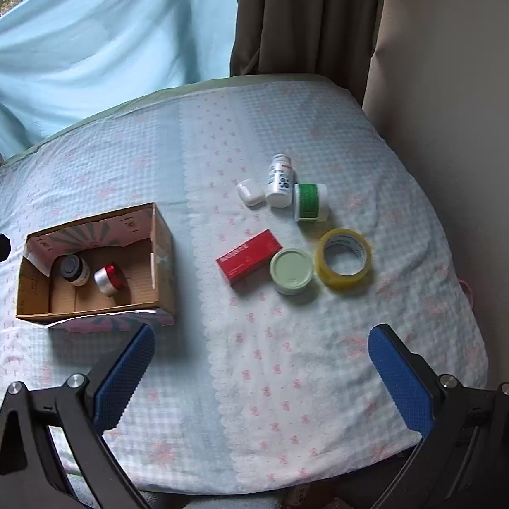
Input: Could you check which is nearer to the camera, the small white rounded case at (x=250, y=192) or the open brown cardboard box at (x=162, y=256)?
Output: the open brown cardboard box
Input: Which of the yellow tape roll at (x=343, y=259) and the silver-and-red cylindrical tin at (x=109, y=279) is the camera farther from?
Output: the yellow tape roll
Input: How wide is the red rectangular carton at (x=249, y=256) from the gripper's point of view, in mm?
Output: around 46 mm
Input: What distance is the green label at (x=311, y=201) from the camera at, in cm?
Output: around 41.1 cm
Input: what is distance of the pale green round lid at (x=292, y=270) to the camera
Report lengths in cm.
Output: around 39.1 cm
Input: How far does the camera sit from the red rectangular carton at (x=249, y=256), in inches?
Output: around 15.7 in
